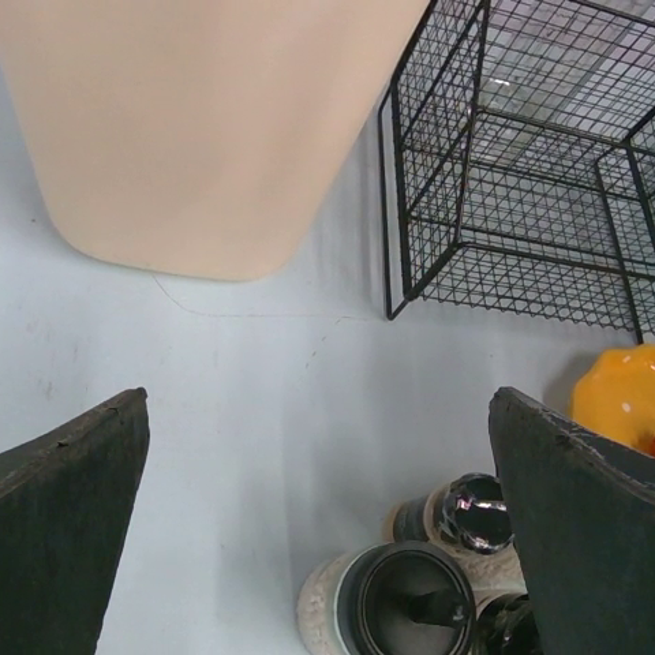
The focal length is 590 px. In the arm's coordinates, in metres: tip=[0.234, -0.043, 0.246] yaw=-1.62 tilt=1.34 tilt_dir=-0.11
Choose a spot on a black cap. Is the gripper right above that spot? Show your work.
Black cap: pixel (405, 590)
Where the gripper would land: (219, 529)
Error right in the image ≈ 0.076 m
Error up in the image ≈ -0.038 m
Image right, in the arm's axes = (cos(yaw), sin(yaw)) = (cos(-1.62), sin(-1.62)) = (-0.049, -0.999)
Image up, in the arm's axes = (-sin(yaw), cos(yaw)) = (0.999, -0.049)
Move = error right × image right + error up × image up = 0.076 × (-0.049, -0.999) + (-0.038) × (0.999, -0.049) = (-0.042, -0.074) m
Target = tip + move = (0.234, -0.043) + (-0.042, -0.074) = (0.192, -0.117) m
Length of the move = √((-0.042)² + (-0.074)²) = 0.085 m
Lined up (within 0.02 m)? 0.085 ≥ 0.02, so no
